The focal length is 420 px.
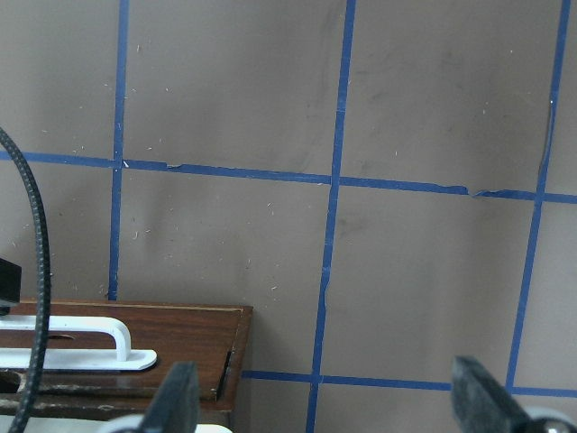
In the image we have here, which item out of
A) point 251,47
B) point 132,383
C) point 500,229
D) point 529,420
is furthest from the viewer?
point 500,229

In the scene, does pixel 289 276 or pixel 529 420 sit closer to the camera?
pixel 529 420

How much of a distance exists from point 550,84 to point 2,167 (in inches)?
24.41

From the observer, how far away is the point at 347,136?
47.0cm

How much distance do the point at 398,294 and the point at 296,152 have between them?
205 mm

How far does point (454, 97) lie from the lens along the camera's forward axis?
0.467m

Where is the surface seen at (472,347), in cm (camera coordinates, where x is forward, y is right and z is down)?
(50.5, 22.2, 15.7)

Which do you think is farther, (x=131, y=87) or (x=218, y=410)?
(x=131, y=87)

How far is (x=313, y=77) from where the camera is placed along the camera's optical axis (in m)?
0.461

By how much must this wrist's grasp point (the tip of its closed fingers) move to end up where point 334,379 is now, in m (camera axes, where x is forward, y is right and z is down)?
(0.346, 0.043, 0.137)

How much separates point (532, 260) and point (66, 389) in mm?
493

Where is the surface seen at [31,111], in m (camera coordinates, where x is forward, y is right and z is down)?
(0.458, -0.284, -0.117)

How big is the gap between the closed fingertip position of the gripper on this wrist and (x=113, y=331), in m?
0.251

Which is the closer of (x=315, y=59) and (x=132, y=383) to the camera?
(x=132, y=383)

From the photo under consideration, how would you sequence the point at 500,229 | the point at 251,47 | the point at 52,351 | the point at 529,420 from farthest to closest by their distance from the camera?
the point at 500,229, the point at 251,47, the point at 52,351, the point at 529,420

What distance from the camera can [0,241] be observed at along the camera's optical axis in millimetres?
475

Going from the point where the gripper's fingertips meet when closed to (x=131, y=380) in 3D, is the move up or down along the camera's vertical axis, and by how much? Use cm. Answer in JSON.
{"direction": "down", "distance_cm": 6.8}

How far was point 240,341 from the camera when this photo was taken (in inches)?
15.46

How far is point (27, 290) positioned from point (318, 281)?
1.107 ft

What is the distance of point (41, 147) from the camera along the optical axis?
0.463 metres

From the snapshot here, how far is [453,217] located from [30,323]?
438 millimetres

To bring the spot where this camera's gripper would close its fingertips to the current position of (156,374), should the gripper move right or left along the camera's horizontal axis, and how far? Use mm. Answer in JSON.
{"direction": "left", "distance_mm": 118}

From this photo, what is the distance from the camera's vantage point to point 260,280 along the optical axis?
488 millimetres

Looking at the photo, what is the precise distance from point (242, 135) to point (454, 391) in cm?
37.3

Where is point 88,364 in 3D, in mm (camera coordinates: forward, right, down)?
(338, -163, 119)

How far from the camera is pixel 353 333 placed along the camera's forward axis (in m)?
0.499

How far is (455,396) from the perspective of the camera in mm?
143
